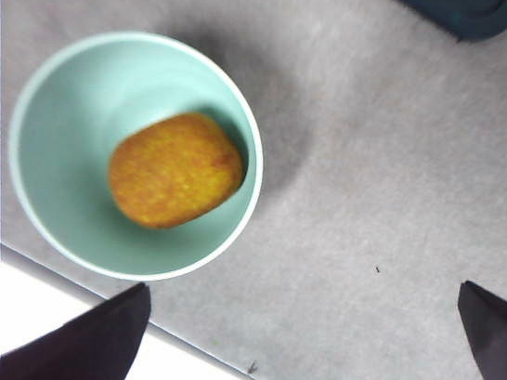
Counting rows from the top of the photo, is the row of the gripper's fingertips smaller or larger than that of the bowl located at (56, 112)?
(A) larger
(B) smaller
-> (A)
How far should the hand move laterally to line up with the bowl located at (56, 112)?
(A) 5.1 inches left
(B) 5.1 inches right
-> (A)
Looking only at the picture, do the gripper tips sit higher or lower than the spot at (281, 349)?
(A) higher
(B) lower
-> (A)
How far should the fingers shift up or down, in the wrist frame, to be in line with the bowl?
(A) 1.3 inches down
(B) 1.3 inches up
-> (B)
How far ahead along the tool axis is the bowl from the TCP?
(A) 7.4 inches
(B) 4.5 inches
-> (B)
